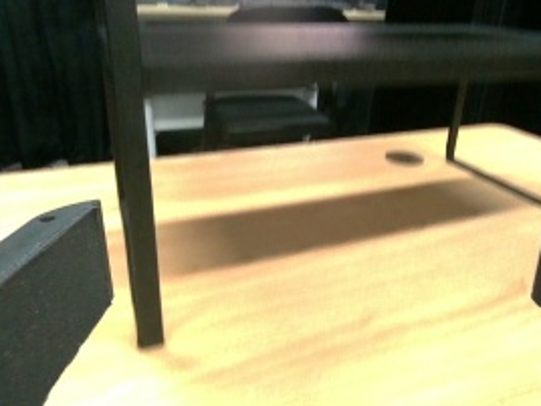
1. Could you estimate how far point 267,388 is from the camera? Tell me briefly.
Estimated at 8.9 in.
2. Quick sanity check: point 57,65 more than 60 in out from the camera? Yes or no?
Yes
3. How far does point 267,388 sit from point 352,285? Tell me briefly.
It comes to 4.1 in.
